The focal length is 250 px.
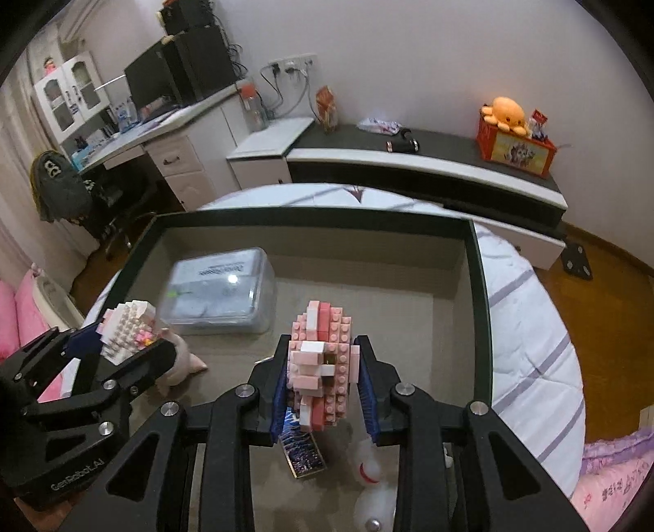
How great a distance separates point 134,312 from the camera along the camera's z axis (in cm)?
11.5

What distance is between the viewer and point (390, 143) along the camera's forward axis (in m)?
0.83

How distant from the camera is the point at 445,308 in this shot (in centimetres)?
16.8

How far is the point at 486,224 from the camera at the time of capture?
79.8cm

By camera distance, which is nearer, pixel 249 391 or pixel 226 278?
pixel 249 391

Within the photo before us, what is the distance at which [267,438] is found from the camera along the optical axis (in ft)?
0.20

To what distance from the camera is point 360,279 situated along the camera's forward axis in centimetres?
19.4

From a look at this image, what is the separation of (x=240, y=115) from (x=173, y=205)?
1.01 metres

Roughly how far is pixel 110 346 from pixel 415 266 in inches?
8.39

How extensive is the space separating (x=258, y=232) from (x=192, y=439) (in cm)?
16.5

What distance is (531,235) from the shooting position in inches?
28.53

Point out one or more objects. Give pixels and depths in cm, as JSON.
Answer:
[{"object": "box", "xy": [478, 286], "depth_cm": 12.2}, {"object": "quilted round bed", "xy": [527, 327], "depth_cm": 14.2}, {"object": "white bottle", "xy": [374, 487], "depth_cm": 11.1}, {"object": "low cabinet", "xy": [429, 163], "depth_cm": 78.0}, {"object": "pale toy", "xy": [182, 360], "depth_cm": 15.3}]

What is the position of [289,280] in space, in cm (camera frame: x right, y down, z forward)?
(-2.7, 0.0, 20.5)

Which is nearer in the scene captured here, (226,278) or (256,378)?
(256,378)

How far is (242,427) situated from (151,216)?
2146mm

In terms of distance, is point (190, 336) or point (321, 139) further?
point (321, 139)

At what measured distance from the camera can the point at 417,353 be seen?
15.5cm

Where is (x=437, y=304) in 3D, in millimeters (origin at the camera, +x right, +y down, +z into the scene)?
(85, 17, 172)
